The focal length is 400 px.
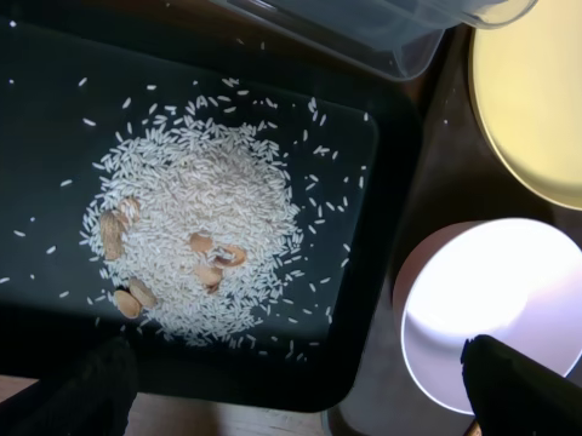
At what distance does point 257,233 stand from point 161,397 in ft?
0.428

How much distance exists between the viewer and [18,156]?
0.720 ft

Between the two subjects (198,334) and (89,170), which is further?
(198,334)

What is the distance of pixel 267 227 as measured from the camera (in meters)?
0.238

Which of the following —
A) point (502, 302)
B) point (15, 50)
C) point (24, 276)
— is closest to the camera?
point (15, 50)

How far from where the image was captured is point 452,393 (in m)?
0.243

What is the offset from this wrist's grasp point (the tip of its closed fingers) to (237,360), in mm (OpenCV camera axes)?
(-35, 58, 158)

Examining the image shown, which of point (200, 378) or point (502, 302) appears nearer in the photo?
point (200, 378)

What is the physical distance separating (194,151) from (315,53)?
9.0 cm

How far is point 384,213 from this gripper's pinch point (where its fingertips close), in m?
0.148

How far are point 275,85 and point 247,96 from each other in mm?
17

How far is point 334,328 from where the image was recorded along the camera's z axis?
0.260 metres

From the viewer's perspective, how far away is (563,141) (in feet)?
0.830

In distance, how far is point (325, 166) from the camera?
240 millimetres

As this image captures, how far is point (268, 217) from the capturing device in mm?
237

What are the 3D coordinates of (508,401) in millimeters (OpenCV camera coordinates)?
(43, 37, 77)

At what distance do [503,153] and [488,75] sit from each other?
0.050m

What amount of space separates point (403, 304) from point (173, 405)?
0.545 ft

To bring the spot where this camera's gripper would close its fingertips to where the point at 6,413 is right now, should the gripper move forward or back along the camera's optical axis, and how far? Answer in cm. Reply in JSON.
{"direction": "back", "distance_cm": 3.5}

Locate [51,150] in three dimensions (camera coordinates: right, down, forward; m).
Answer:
(-0.134, -0.038, 0.221)

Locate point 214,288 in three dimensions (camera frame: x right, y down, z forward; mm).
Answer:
(-47, 44, 244)

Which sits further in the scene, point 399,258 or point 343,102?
point 399,258

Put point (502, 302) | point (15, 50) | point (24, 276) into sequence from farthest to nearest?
point (502, 302)
point (24, 276)
point (15, 50)

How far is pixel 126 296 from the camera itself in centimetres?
23.8

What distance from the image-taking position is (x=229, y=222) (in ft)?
0.759

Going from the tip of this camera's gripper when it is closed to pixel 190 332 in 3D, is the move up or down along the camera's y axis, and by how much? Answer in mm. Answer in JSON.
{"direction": "down", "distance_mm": 39}

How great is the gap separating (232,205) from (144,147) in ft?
0.195
